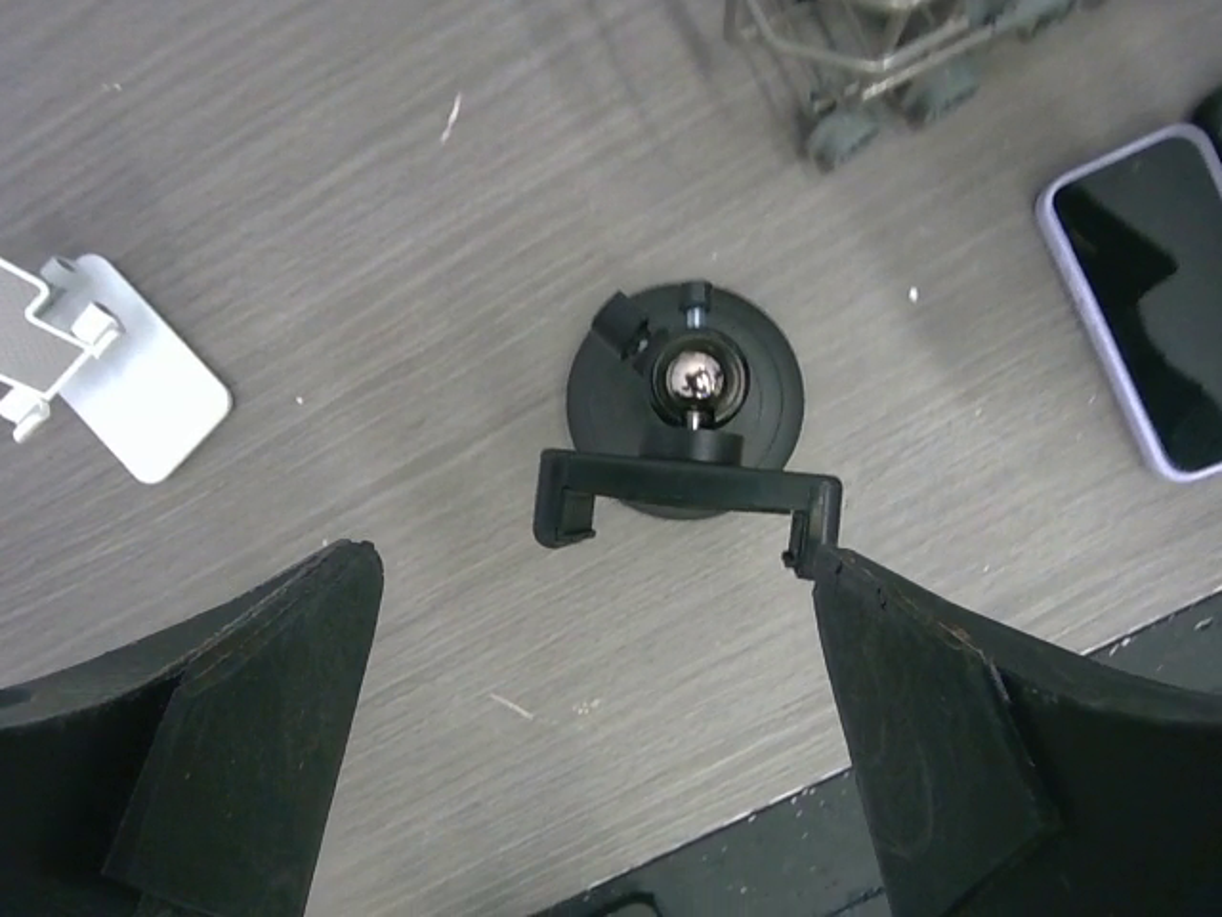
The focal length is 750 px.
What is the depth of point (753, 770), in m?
0.366
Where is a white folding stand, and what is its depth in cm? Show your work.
Pixel: (83, 339)
Endpoints: (15, 437), (147, 305)
Apparent span = sqrt((147 - 15)^2 + (437 - 305)^2) = 187 px
Actual span ≈ 8.8 cm
Depth = focal length * actual span / apparent span = 750 * 8.8 / 187 = 35.3 cm
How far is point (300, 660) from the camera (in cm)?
10.8
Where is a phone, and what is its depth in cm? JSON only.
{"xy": [1131, 220], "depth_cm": 33.4}
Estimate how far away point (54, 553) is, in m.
0.388
